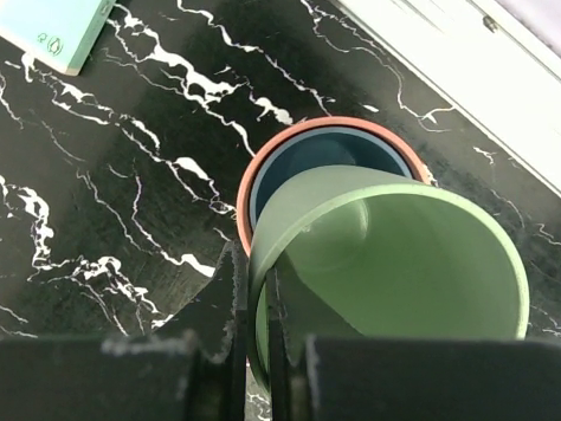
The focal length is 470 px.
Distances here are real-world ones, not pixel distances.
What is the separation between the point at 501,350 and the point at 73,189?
352 mm

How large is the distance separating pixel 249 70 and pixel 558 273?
10.56 inches

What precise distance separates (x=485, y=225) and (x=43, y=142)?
0.315 m

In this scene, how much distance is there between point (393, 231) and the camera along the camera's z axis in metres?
0.193

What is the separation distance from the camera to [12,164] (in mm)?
338

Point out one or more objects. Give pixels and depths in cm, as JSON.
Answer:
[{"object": "sage-green cup", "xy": [391, 260], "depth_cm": 19.2}, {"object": "salmon-pink cup", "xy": [326, 127], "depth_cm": 29.7}, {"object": "light blue cup", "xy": [314, 156], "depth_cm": 30.3}]

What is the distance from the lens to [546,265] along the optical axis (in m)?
0.344

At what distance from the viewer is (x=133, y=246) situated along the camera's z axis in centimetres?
35.0

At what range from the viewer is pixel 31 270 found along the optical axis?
0.357 metres

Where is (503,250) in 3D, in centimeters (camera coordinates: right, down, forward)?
(6.1, 1.1, 12.8)

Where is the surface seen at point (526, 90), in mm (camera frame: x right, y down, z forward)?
(168, -82, 318)

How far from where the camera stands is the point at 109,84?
0.323 m

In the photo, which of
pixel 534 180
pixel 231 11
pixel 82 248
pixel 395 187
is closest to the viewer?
pixel 395 187

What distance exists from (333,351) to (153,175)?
320 mm

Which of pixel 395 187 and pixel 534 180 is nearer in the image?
pixel 395 187

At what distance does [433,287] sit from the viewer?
16.7 cm

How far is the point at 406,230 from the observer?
185 mm

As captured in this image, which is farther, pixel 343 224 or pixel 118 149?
pixel 118 149
